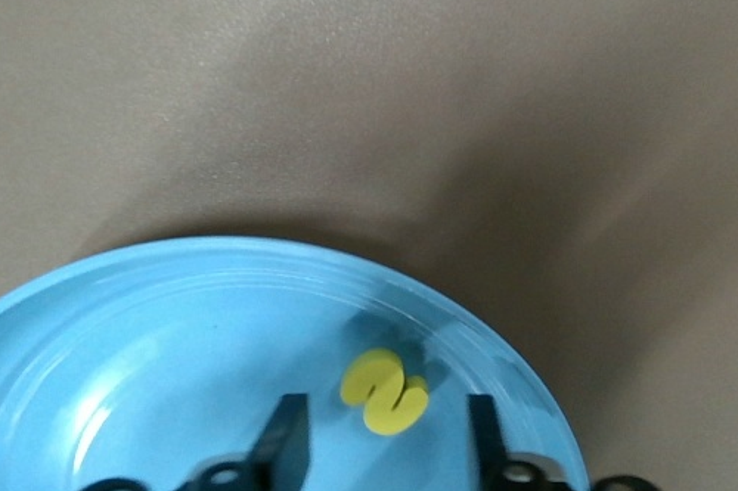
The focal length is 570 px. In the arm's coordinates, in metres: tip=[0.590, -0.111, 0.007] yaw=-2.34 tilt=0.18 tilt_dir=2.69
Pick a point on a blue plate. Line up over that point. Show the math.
Blue plate: at (169, 336)
Where the gripper would land: (386, 424)
Offset right in the picture ≈ -0.061 m
Offset up in the picture ≈ 0.027 m
Picture right, in the arm's axes = (cos(yaw), sin(yaw)) = (cos(-2.34), sin(-2.34)) = (-0.696, -0.718)
Picture up, in the arm's axes = (-sin(yaw), cos(yaw)) = (0.718, -0.696)
Move = offset right × picture right + offset up × picture up = -0.061 × (-0.696, -0.718) + 0.027 × (0.718, -0.696) = (0.062, 0.025) m
New position = tip + move = (0.590, -0.111) + (0.062, 0.025) = (0.652, -0.086) m
Length of the move = √(0.062² + 0.025²) = 0.067 m
Lined up to begin with (within 0.02 m)? 0.067 ≥ 0.02, so no
